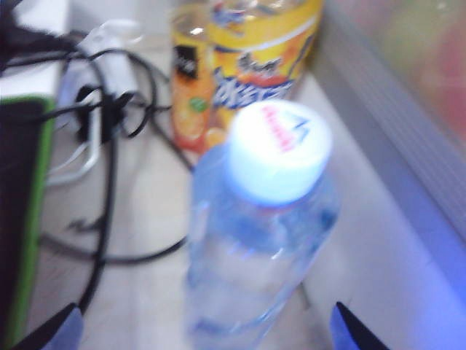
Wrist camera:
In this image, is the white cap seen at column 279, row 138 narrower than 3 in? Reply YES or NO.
YES

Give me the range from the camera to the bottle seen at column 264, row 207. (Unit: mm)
110 mm

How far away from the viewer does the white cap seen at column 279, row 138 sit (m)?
0.103 m

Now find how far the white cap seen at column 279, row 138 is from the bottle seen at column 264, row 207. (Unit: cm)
2.3 cm

